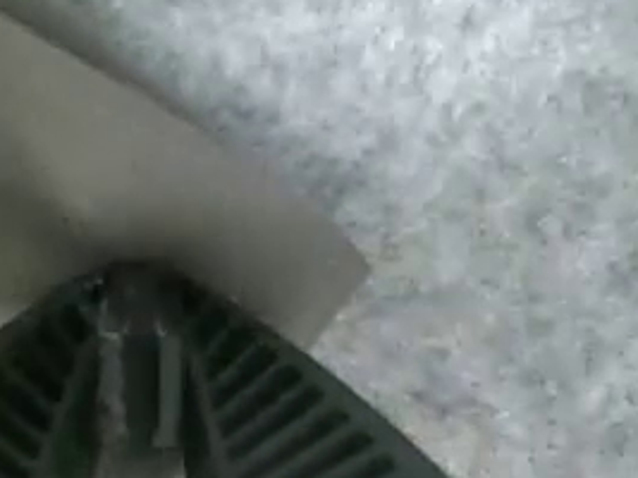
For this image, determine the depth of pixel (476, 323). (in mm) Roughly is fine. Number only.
131
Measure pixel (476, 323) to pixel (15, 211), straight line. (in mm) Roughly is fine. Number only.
55
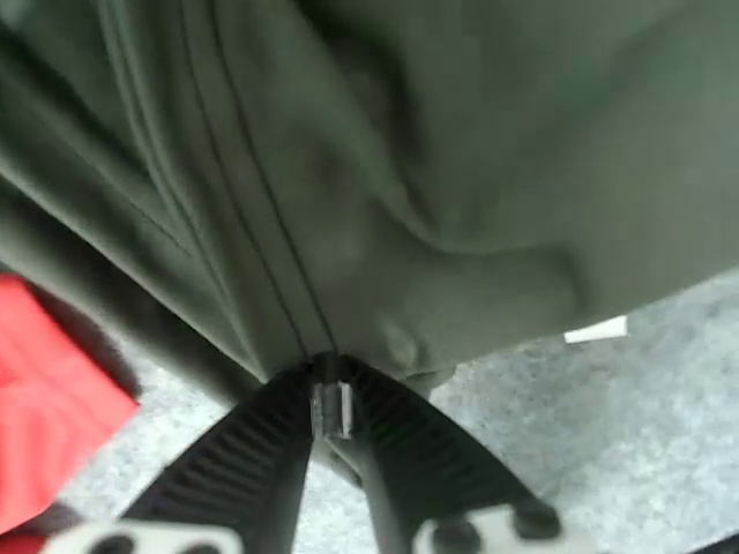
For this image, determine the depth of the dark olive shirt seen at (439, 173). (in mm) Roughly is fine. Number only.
127
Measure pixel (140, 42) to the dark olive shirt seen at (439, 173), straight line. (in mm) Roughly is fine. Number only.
70
